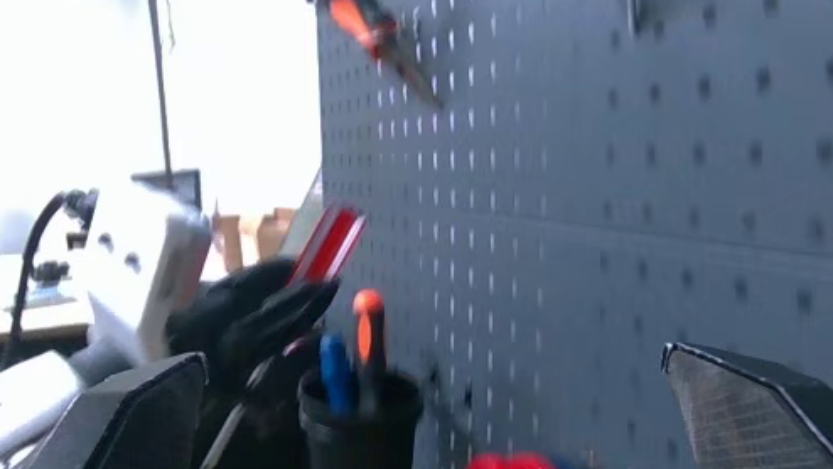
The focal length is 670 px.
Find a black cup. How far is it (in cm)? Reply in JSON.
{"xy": [360, 454], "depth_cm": 41.3}
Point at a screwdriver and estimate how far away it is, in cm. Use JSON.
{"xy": [368, 302], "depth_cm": 45.3}
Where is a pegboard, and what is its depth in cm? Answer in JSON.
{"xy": [705, 179], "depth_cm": 24.0}
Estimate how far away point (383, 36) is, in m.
0.43
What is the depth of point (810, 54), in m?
0.20
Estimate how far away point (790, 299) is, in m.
0.21
